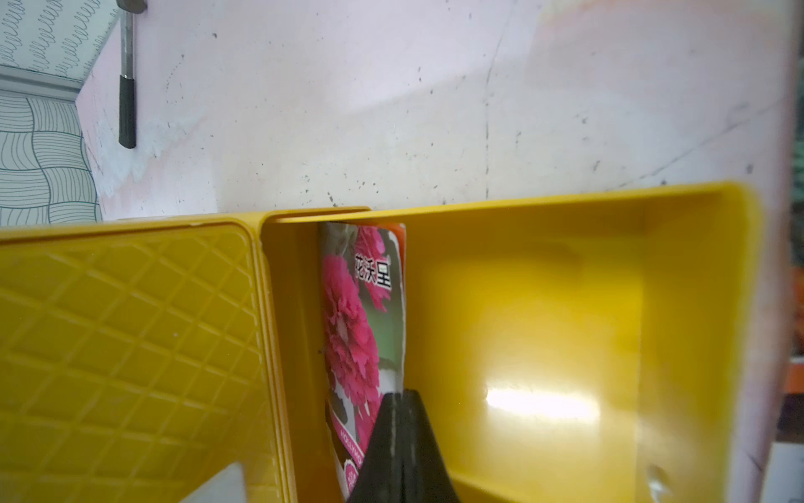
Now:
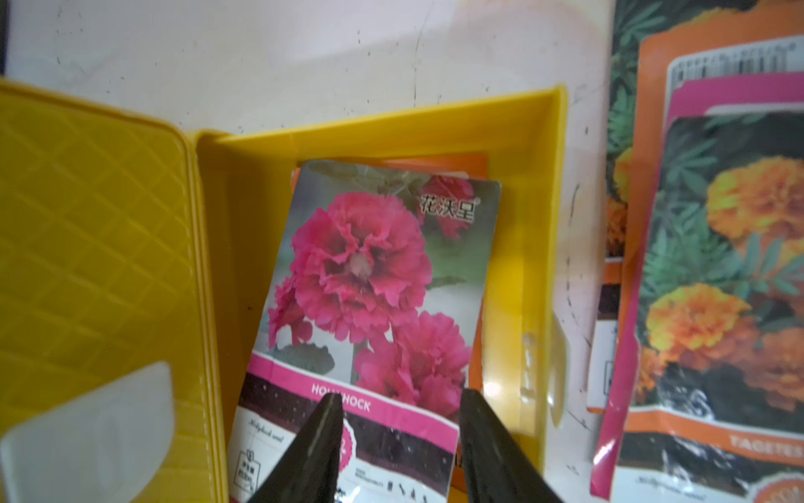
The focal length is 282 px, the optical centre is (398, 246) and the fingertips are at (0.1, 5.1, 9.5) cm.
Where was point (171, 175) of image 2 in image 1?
[237, 269]
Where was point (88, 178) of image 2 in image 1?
[163, 297]
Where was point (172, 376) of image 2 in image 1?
[244, 473]
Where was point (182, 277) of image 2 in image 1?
[252, 366]
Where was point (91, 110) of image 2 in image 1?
[162, 227]
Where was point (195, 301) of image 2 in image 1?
[265, 385]
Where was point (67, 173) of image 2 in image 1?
[144, 297]
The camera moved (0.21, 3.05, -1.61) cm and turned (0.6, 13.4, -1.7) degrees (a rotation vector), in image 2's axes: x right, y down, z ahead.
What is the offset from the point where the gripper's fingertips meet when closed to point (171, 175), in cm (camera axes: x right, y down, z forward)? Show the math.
In image 1: (237, 269)
Lens distortion: small
Corrected for the turn = (237, 269) rotated by (-0.6, -13.4, 1.7) degrees = (133, 270)
Shift in y = 270 - 175 = 95 px
Pixels from centre = 270 - 246 = 24 px
Depth = (focal length * move down - pixels from centre * move ahead) / shift = (282 * 3.05 - 24 * (-1.61)) / 95 = (860.1 - (-38.64)) / 95 = 898.74 / 95 = 9.5 cm
Right of the camera ≈ -7.6 cm
Down from the camera ≈ -2.2 cm
Offset = (right, down, depth) - fingertips = (-7.6, -2.2, 9.5) - (0.1, 5.1, 9.5) = (-7.7, -7.3, 0.0) cm
Would closing now pinch that exact spot? no
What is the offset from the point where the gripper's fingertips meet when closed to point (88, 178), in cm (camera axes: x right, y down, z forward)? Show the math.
In image 1: (163, 297)
Lens distortion: small
Corrected for the turn = (163, 297) rotated by (-0.6, -13.4, 1.7) degrees = (18, 305)
Shift in y = 305 - 178 = 127 px
Pixels from centre = 305 - 246 = 59 px
Depth = (focal length * move down - pixels from centre * move ahead) / shift = (282 * 3.05 - 59 * (-1.61)) / 127 = (860.1 - (-94.99)) / 127 = 955.09 / 127 = 7.5 cm
Right of the camera = (x - centre x) * depth / focal length = (88 - 398) * 7.5 / 282 = -8.2 cm
Down from the camera = (y - centre y) * depth / focal length = (178 - 246) * 7.5 / 282 = -1.8 cm
Offset = (right, down, depth) - fingertips = (-8.2, -1.8, 7.5) - (0.1, 5.1, 9.5) = (-8.3, -6.9, -2.0) cm
Would closing now pinch that exact spot? no
